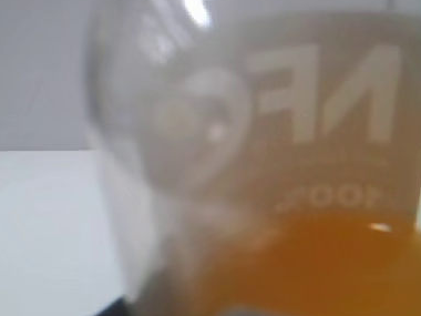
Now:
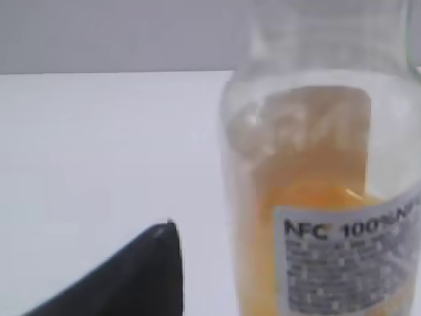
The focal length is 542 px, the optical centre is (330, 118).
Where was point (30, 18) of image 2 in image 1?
[7, 97]
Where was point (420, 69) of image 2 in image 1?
hidden
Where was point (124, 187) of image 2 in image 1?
[72, 276]
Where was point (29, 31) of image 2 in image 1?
[6, 110]
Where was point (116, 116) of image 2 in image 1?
[79, 198]
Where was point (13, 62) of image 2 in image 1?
out of view
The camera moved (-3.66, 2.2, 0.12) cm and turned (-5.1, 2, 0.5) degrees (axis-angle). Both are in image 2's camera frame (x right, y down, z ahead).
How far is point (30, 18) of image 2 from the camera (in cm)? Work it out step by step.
Match in image 1: (7, 97)
Lens distortion: too large to triangulate
Depth by eye ≈ 37.7 cm
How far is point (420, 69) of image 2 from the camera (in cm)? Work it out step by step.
Match in image 1: hidden, so can't triangulate
Depth by eye ≈ 41.3 cm
